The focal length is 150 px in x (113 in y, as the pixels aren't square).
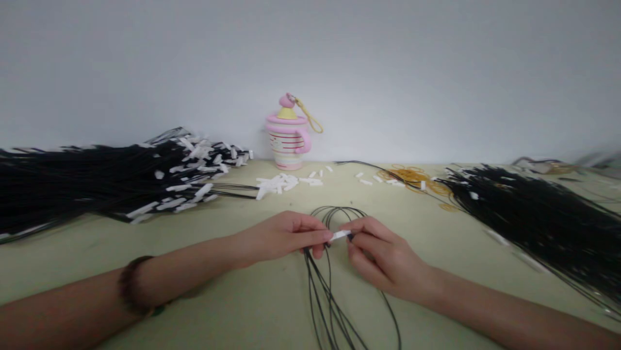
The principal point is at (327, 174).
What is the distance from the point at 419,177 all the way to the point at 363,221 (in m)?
0.350

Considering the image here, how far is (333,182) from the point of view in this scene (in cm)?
37.5

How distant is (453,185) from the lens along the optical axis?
1.360ft

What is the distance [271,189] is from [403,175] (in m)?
0.367

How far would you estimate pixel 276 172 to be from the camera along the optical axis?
38.9 cm

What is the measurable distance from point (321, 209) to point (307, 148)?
16.8cm

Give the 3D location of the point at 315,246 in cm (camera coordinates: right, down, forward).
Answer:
(-1.5, 11.6, 18.6)

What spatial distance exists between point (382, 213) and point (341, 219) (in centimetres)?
8.6

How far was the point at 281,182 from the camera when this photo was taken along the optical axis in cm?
34.9

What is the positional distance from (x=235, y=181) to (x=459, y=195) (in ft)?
1.727

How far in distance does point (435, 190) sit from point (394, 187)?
0.107 meters

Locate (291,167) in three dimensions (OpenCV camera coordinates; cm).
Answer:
(-9.4, -2.4, 40.7)

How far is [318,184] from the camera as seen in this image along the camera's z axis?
1.196ft

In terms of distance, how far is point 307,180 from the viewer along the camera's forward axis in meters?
0.371

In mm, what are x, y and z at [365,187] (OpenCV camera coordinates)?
(91, 42, 369)

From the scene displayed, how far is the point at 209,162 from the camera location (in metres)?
0.360

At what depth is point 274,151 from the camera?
373 mm

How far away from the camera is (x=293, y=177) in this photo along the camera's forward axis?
376 millimetres
